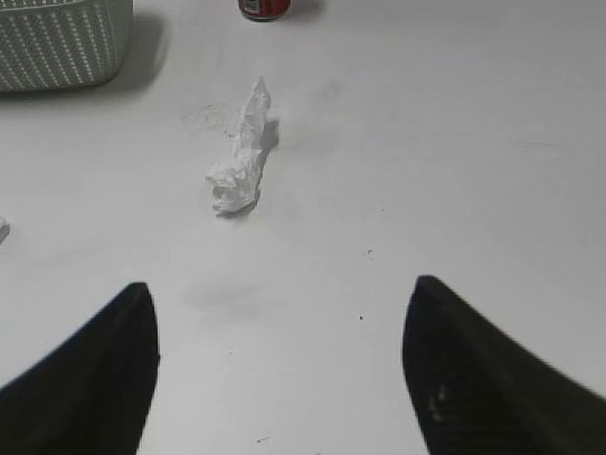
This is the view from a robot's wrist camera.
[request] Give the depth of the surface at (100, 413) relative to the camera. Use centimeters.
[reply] 8.7 centimeters
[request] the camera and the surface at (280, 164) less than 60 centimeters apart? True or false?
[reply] True
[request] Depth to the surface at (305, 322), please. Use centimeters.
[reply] 35.5 centimeters
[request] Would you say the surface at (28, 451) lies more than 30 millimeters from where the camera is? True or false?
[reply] True
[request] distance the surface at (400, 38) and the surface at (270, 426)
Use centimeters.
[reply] 38.5 centimeters
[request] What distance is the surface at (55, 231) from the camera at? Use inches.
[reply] 15.9 inches
